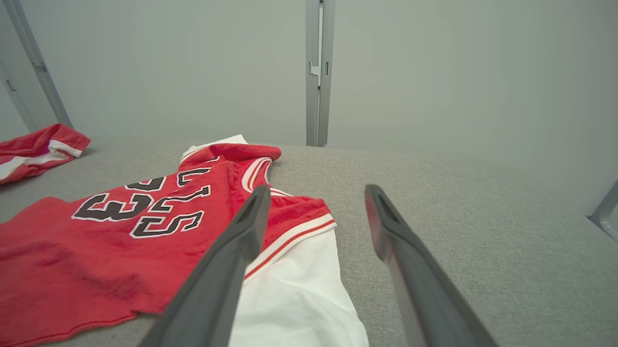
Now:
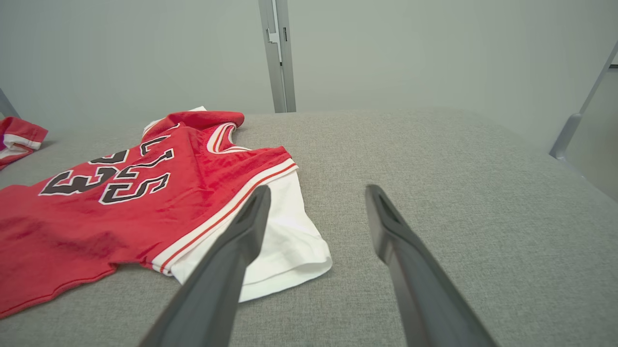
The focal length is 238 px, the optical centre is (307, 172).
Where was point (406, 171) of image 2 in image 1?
[451, 240]
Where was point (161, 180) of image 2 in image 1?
[194, 218]
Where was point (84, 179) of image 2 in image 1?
[118, 205]
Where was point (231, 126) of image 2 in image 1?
[268, 162]
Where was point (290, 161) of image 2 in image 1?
[329, 216]
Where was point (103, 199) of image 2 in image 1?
[134, 232]
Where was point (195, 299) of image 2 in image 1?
on the gripper
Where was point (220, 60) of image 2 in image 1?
[261, 86]
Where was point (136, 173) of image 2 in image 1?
[170, 207]
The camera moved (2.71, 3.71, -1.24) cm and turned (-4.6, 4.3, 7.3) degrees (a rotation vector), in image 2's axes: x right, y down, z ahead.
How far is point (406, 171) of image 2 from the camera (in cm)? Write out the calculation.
In image 1: (451, 240)
Lens distortion: small
With the camera's turn undone = (451, 240) rotated by (4.6, -4.3, -7.3) degrees = (431, 201)
Disparity in y = 201 - 171 = 30 px
Pixels from centre = 201 - 172 = 29 px
Depth = (focal length × move down - pixels from centre × move ahead) / disparity = (238 × 3.71 - 29 × (-1.24)) / 30 = (882.98 - (-35.96)) / 30 = 918.94 / 30 = 30.6 cm
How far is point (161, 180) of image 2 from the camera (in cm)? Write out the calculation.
In image 1: (194, 218)
Lens distortion: small
With the camera's turn undone = (194, 218) rotated by (4.6, -4.3, -7.3) degrees = (179, 215)
Disparity in y = 215 - 180 = 35 px
Pixels from centre = 215 - 172 = 43 px
Depth = (focal length × move down - pixels from centre × move ahead) / disparity = (238 × 3.71 - 43 × (-1.24)) / 35 = (882.98 - (-53.32)) / 35 = 936.3 / 35 = 26.8 cm
